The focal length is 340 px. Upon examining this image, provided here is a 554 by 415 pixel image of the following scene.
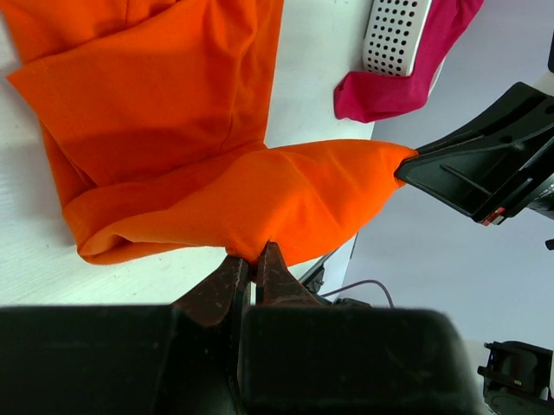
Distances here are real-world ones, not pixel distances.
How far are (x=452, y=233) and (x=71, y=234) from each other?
2.469 feet

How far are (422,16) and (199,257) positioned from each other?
0.417m

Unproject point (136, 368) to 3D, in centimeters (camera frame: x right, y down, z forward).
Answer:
(-1.2, 1.4, 3.1)

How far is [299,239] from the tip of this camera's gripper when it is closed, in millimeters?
27

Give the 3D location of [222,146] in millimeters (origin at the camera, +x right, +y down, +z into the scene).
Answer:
(-44, -59, 313)

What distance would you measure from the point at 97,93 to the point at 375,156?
0.597ft

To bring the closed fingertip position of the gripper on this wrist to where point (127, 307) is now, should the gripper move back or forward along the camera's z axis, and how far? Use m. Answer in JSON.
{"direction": "back", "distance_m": 0.115}

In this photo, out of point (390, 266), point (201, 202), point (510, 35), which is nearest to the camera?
point (201, 202)

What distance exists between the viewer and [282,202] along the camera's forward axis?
0.158m

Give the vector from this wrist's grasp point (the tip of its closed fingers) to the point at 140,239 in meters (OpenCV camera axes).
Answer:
(-0.057, -0.003, 0.014)

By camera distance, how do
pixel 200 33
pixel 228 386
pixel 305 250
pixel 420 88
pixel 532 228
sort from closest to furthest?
pixel 228 386 < pixel 305 250 < pixel 200 33 < pixel 420 88 < pixel 532 228

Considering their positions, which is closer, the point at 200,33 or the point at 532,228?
the point at 200,33

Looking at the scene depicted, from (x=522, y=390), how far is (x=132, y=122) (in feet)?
1.803

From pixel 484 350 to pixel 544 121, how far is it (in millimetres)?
398

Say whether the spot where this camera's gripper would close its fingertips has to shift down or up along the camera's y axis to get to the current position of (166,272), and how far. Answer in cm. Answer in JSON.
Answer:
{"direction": "down", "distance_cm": 4.4}

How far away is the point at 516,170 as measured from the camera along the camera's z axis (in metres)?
0.255

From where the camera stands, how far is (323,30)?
16.08 inches

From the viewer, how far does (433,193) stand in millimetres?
272

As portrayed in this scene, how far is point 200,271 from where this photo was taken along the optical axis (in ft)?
1.242

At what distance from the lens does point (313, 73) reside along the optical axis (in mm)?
427

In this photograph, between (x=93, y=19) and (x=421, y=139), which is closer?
(x=93, y=19)

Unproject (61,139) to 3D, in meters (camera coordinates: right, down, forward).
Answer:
(-0.121, -0.041, 0.195)

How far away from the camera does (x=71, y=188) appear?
0.705 ft

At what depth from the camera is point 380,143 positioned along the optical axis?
248 millimetres

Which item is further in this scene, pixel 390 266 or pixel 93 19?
pixel 390 266

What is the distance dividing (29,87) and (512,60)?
0.718m

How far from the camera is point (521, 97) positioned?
0.257 meters
